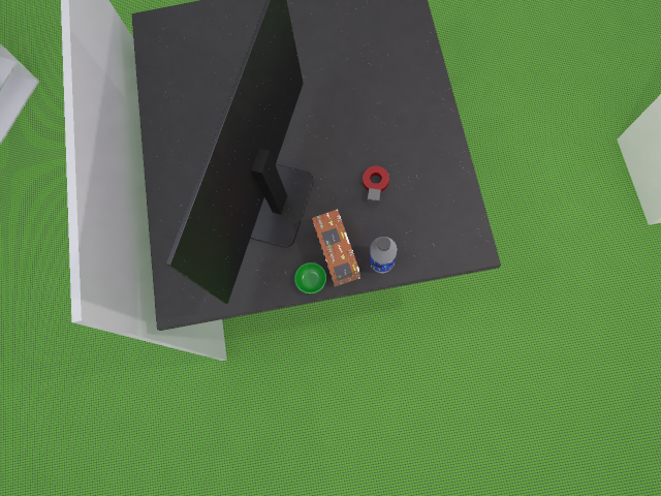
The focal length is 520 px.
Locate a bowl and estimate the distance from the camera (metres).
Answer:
(310, 278), 1.344 metres

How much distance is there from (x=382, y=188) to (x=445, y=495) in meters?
1.273

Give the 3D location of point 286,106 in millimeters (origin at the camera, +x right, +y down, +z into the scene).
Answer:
(-107, -345, 1279)

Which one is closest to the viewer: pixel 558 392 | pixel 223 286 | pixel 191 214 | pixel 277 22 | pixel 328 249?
pixel 191 214

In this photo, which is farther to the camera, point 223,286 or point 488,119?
point 488,119

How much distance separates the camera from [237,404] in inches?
83.17

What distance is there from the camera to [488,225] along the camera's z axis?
1.356 metres

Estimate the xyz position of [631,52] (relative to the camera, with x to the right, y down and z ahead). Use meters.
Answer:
(1.400, -0.910, 2.431)

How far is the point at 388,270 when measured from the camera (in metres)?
1.327

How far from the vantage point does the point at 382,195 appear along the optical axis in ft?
4.585

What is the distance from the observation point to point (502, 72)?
2.446 m

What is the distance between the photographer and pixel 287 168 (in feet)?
4.680

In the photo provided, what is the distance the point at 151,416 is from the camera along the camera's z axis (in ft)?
6.960

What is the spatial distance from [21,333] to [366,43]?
1.876 meters

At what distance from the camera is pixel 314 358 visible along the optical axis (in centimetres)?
214.3

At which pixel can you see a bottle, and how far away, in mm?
(382, 254), 1215 mm

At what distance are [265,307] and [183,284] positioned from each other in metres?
0.229

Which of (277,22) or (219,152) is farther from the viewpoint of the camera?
(277,22)

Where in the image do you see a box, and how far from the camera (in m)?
(336, 248), 1.269 m

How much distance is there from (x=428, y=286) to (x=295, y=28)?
115.3 centimetres

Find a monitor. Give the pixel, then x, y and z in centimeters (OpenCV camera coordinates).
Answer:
(247, 165), at (-17.6, -17.4, 111.0)
